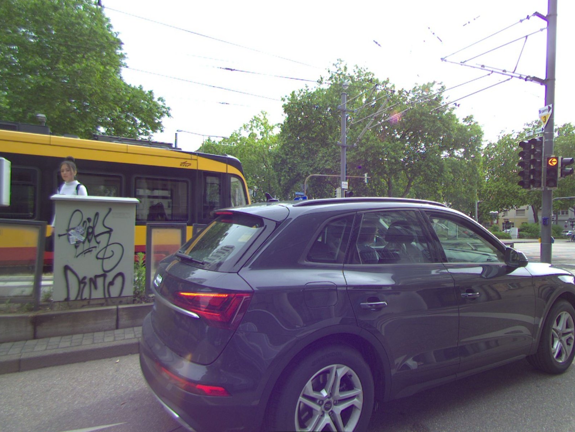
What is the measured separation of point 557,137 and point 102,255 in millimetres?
77520

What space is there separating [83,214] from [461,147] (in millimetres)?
50934

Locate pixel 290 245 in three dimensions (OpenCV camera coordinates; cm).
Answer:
(2, 18, 221)

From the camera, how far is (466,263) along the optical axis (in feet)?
9.34

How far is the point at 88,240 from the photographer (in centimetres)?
427

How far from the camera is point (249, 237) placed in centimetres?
220

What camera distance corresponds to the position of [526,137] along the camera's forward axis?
9.66 metres

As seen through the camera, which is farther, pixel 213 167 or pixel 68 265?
pixel 213 167

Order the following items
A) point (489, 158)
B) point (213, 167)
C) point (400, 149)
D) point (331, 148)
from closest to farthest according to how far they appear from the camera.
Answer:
point (213, 167) < point (400, 149) < point (331, 148) < point (489, 158)

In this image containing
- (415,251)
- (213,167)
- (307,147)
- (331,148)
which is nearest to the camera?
(415,251)

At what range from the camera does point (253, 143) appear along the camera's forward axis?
53.6m

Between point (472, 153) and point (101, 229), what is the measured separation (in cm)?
4305

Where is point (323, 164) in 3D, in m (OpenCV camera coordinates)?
(4.45, -5.92, 42.20)

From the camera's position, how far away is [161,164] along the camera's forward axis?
33.4 feet

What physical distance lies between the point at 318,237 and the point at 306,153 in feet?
151

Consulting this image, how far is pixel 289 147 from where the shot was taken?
47217 millimetres

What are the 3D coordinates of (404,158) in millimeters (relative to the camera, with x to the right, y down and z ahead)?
(12308, -5755, 36234)

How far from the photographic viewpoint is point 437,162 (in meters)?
36.7

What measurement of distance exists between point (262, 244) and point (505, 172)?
84.5 meters

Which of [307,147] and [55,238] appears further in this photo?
[307,147]

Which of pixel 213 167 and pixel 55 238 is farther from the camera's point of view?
pixel 213 167

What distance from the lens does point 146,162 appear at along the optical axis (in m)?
10.0

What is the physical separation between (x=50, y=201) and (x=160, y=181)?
342 inches
